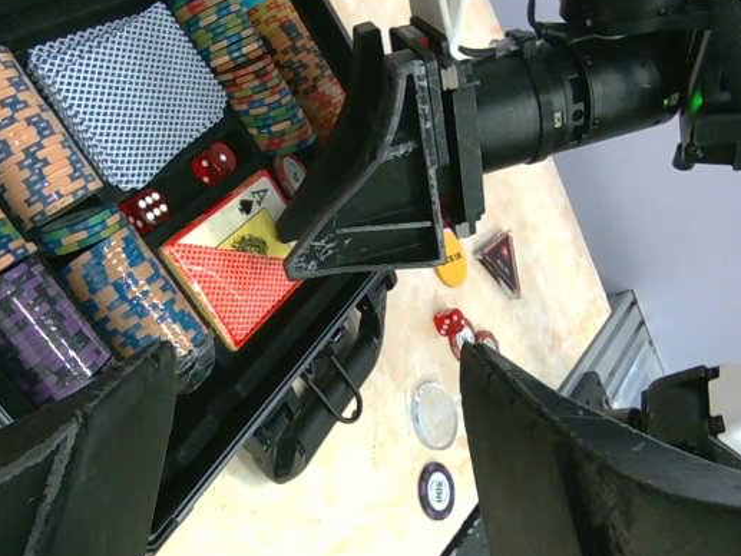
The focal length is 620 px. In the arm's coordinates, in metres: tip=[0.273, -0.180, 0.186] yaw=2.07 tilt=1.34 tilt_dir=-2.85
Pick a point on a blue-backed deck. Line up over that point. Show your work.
Blue-backed deck: pixel (129, 92)
Going straight down, the gripper lands at: (59, 436)
Error right in the image ≈ -0.004 m
Error up in the image ≈ 0.163 m
Image right, in the arm's axes = (cos(yaw), sin(yaw)) = (cos(2.07), sin(2.07)) = (-0.479, 0.878)
Image up, in the arm's axes = (-sin(yaw), cos(yaw)) = (-0.878, -0.479)
Move = error right × image right + error up × image up = -0.004 × (-0.479, 0.878) + 0.163 × (-0.878, -0.479) = (-0.141, -0.082) m
Target = tip + move = (0.273, -0.180) + (-0.141, -0.082) = (0.132, -0.262) m
Length of the move = √((-0.141)² + (-0.082)²) = 0.163 m
Lined up to begin with (within 0.02 m)? 0.163 ≥ 0.02, so no
